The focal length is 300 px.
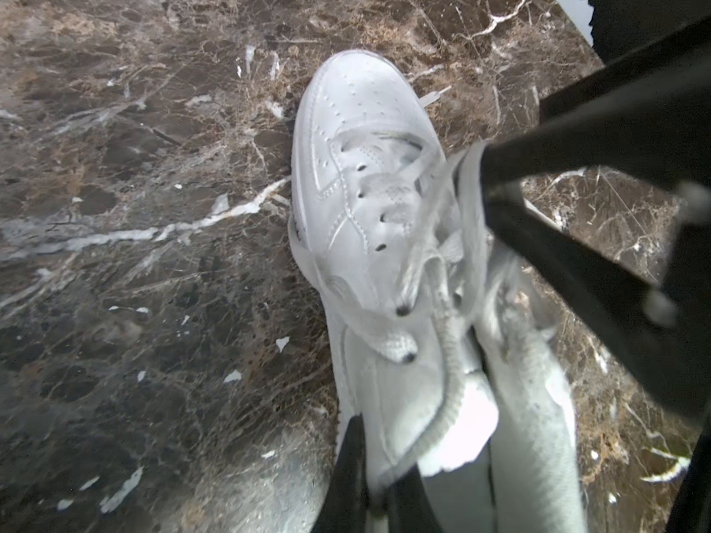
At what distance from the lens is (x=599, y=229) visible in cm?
26.5

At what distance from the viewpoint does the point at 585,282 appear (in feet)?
0.246

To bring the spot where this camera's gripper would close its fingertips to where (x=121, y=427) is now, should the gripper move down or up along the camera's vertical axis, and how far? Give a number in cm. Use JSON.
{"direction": "down", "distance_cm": 2.1}

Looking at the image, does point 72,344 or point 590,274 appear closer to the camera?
point 590,274

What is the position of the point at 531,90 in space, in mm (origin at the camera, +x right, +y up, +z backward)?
(178, 166, -289)

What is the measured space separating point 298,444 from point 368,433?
102 millimetres

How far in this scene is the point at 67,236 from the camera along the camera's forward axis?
15.5 centimetres

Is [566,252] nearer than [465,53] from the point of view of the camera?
Yes

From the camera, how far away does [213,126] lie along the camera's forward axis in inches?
7.46

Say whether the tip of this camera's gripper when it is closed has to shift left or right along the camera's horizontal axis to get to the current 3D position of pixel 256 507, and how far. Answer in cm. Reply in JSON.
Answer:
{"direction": "left", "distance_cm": 5.1}

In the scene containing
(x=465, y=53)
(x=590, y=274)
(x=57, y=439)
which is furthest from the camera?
(x=465, y=53)

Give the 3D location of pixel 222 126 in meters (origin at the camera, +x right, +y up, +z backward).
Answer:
(-0.083, 0.083, -0.191)

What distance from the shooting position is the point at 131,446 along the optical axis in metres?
0.142

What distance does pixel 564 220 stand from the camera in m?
0.255

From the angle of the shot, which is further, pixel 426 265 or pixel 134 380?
pixel 134 380

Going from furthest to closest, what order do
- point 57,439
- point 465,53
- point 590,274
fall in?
1. point 465,53
2. point 57,439
3. point 590,274

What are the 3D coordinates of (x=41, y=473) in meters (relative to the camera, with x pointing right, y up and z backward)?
(-0.130, -0.080, -0.132)

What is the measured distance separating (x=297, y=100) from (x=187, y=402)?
0.611 feet

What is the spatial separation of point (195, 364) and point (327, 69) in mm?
165

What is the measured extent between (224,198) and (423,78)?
7.51 inches

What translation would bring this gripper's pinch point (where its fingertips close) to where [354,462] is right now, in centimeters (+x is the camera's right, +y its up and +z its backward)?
(-0.5, 0.3, 2.2)

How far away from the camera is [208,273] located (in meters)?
0.168

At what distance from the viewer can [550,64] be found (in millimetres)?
309

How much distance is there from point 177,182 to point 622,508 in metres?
0.349

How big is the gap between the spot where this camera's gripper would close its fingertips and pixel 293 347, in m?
0.084

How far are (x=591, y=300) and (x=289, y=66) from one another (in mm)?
230

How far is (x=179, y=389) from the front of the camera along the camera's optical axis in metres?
0.152
